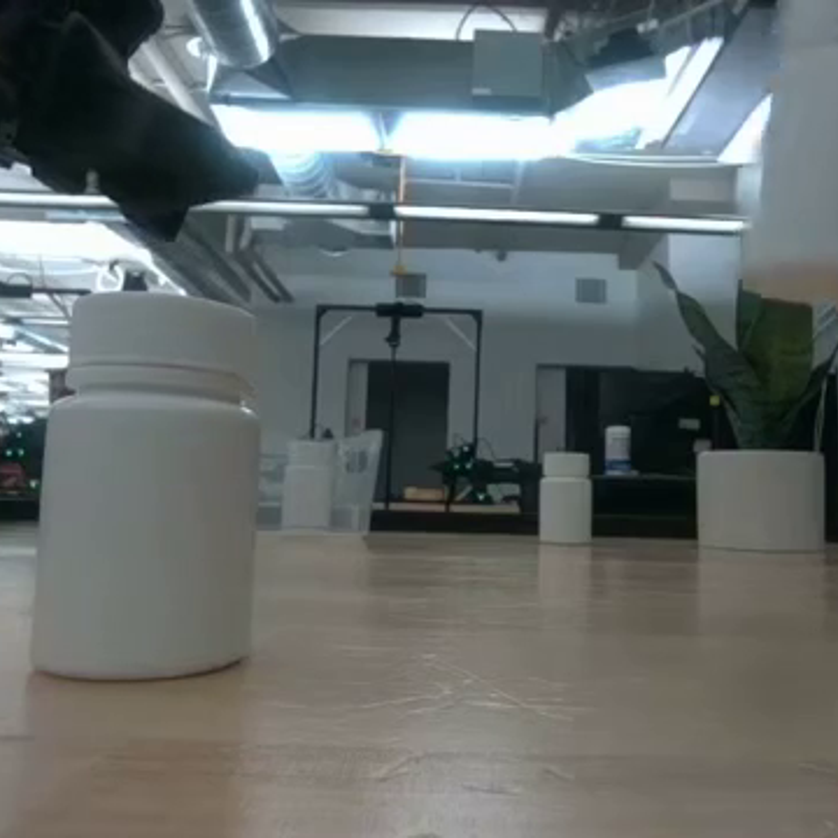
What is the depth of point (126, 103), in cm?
33.0
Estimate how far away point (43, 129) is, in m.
0.316
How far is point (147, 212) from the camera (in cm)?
39.5
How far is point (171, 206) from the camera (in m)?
0.386
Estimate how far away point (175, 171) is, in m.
0.378
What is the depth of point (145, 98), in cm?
32.9
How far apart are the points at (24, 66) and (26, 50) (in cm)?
0.7
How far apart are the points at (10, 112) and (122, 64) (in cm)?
8.5
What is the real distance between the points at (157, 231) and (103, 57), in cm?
11.5
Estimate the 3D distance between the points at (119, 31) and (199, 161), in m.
0.106
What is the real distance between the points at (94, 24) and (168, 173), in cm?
7.6
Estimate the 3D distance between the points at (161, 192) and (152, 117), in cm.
5.4
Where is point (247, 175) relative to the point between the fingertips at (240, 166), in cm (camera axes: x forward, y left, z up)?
1.5, 0.1, 0.1
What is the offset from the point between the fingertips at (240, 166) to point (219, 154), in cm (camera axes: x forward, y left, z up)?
-1.9, 0.4, -0.1
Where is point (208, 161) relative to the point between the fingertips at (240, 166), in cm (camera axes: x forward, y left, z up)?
-1.6, 1.0, -0.3
